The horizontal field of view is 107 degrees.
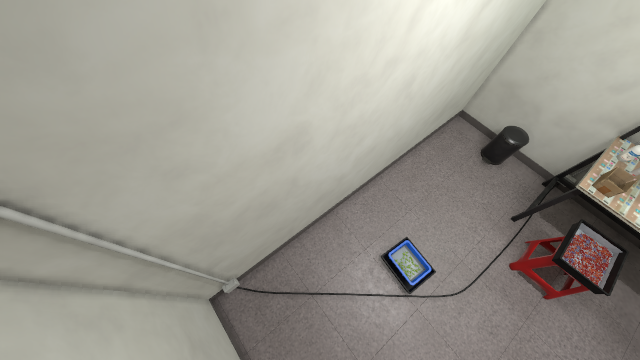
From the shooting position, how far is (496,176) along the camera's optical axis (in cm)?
254.8

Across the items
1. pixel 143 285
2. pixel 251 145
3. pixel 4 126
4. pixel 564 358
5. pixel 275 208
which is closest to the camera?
pixel 4 126

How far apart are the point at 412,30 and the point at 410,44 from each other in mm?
73

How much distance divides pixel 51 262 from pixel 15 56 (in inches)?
22.92

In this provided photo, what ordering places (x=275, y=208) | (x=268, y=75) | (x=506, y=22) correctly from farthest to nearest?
(x=506, y=22) → (x=275, y=208) → (x=268, y=75)

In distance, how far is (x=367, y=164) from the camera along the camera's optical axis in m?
1.955

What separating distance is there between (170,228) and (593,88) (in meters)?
3.049

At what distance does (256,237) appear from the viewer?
5.014 feet

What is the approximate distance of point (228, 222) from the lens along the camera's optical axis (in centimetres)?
114.3

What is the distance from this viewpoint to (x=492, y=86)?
2.479 metres

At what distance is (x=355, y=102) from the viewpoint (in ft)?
3.596

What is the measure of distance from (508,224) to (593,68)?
1.393m

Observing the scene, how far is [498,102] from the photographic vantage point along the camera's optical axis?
8.257ft

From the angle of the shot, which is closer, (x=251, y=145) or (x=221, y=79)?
(x=221, y=79)

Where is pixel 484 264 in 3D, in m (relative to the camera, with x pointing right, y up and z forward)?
(1.444, -0.742, 2.112)

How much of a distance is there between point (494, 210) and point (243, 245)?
235.6 centimetres

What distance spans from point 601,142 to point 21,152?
132.45 inches

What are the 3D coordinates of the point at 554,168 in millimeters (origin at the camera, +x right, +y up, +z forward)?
(2376, 117, 2438)

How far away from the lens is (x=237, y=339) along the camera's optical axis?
5.854ft

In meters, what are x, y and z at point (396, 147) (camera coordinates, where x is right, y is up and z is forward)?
(0.687, 0.292, 2.161)

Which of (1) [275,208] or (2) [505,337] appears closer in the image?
(1) [275,208]

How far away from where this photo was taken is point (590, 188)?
5.512ft

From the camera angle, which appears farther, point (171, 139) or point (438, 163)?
point (438, 163)
